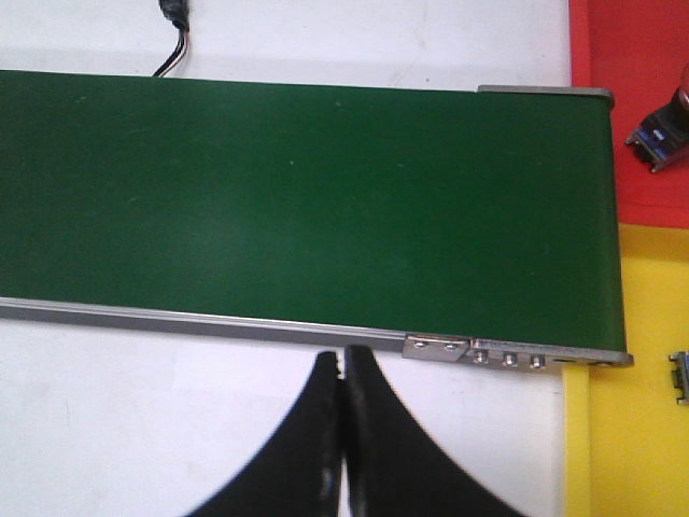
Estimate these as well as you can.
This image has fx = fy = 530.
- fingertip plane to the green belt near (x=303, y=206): 19.7 centimeters
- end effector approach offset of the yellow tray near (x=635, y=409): 16.9 centimeters
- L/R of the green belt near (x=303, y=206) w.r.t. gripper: left
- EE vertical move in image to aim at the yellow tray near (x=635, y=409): down
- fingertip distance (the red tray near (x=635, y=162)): 34.2 centimeters
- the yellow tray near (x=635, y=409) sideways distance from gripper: 17.2 centimeters right
